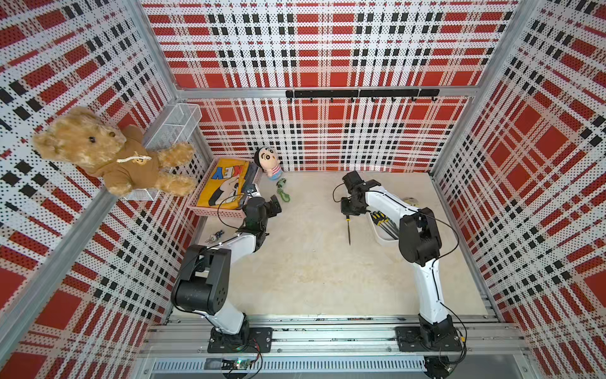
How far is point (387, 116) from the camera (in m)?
1.035
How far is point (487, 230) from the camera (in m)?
0.910
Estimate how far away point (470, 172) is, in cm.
101.0
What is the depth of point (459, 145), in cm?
108.6
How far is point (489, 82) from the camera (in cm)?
87.5
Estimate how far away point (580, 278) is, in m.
0.587
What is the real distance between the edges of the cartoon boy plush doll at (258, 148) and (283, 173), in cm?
17.6
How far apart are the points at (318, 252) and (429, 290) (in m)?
0.444
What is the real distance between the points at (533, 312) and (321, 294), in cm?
67.1
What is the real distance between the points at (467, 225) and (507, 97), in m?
0.525
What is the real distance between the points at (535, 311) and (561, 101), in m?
0.621
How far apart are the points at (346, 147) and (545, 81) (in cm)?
73.2
